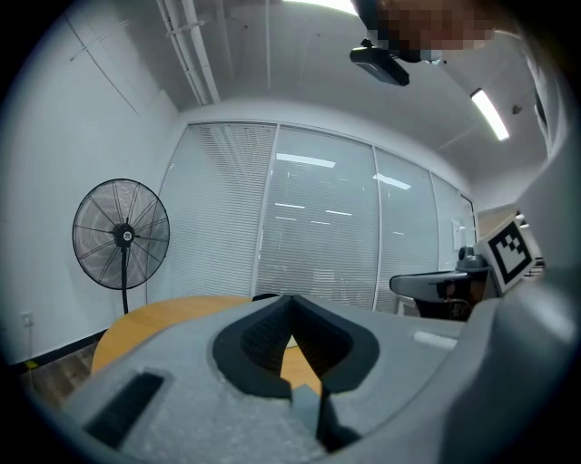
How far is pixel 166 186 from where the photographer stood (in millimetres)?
1065

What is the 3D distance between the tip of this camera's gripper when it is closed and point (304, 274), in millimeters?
1026

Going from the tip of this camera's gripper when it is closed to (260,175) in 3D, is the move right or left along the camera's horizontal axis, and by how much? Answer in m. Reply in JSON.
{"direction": "left", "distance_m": 0.264}

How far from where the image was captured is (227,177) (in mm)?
1137

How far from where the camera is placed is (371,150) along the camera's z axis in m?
1.364

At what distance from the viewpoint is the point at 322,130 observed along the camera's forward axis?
4.311 ft

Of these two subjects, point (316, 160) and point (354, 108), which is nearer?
point (316, 160)

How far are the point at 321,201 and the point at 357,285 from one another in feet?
2.688

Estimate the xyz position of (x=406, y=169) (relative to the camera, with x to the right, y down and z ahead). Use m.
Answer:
(1.532, -0.786, 1.397)

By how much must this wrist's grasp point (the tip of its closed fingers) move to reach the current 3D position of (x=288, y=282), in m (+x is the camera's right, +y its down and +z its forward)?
(-0.019, 0.372, 0.948)

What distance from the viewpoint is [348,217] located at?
1.195 metres

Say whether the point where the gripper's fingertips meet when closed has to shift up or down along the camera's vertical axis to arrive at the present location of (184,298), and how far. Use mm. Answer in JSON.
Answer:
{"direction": "down", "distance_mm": 370}

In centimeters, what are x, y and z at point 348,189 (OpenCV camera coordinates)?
(56.4, -38.4, 123.8)

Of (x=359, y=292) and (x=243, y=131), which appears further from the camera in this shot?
(x=243, y=131)

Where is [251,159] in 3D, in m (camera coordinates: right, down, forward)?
(-0.355, -0.666, 1.186)

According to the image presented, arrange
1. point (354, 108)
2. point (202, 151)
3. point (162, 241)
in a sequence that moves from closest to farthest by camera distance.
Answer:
point (162, 241), point (202, 151), point (354, 108)

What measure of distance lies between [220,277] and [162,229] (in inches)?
28.60

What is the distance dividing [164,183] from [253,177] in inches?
37.45

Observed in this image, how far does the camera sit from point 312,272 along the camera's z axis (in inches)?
42.89

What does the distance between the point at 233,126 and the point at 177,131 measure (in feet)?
2.394

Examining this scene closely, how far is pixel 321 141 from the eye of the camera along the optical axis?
129.9 cm

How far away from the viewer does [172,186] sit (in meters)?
1.073

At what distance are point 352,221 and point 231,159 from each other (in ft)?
4.197

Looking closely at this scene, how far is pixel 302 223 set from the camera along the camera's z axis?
114.2 cm

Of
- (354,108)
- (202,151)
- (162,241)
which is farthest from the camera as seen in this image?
(354,108)

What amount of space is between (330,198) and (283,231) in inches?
20.66

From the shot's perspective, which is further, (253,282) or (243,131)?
(243,131)
